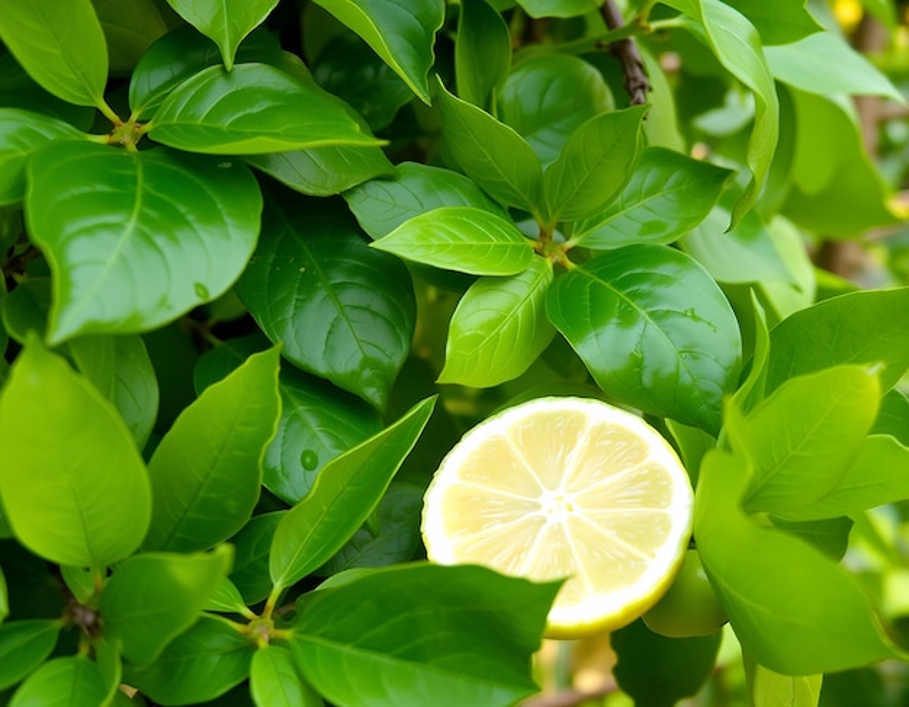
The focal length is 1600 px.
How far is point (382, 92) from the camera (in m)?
0.42
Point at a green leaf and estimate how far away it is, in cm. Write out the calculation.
Location: (137, 233)
Edges: (35, 241), (256, 224)
Span in the image = sqrt((256 - 35)^2 + (241 - 224)^2) = 222 px
Real span: about 4.7 cm
Distance = focal length * real span / span in the image = 1600 * 4.7 / 222 = 33.9 cm
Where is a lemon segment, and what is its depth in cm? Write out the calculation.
Location: (567, 508)
Edges: (439, 471), (686, 543)
Span in the image = sqrt((686 - 439)^2 + (543 - 471)^2) = 257 px
Real span: about 6.1 cm
Distance = focal length * real span / span in the image = 1600 * 6.1 / 257 = 38.0 cm
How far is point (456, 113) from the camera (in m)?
0.40
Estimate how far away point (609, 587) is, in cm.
36.8
